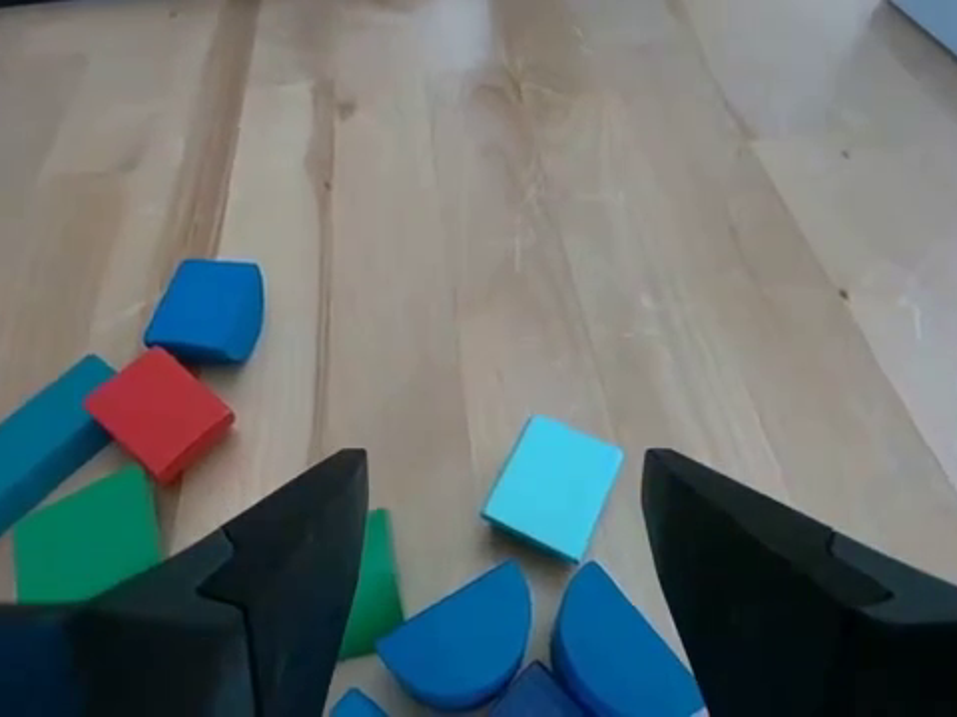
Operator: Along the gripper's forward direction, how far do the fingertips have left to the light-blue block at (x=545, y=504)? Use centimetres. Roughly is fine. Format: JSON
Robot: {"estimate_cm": 6}
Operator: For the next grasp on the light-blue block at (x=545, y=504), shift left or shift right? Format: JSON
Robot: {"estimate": "right"}
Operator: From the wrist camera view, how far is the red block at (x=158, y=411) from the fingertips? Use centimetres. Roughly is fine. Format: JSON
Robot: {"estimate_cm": 13}
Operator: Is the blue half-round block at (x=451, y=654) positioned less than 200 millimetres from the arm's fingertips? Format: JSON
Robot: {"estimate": true}
